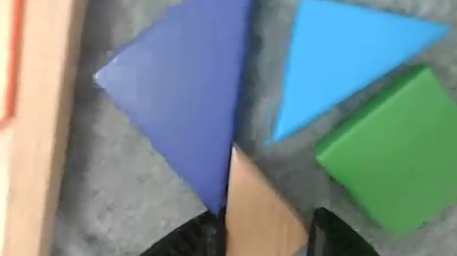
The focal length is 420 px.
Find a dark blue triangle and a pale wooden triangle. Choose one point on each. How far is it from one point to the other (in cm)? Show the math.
Dark blue triangle: at (186, 109), depth ≈ 10.1 cm
Pale wooden triangle: at (257, 224), depth ≈ 11.5 cm
Offset across the image ≈ 3.5 cm
Depth offset = 11.5 − 10.1 = 1.4 cm
Straight-line distance = √(offset across the image² + depth offset²) = √(3.5² + 1.4²) = 3.8 cm
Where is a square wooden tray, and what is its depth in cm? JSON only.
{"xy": [52, 118], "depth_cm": 9.9}
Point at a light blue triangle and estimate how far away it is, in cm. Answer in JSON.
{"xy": [339, 47], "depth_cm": 9.9}
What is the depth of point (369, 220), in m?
0.126
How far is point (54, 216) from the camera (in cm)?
11.7
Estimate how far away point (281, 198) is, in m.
0.117
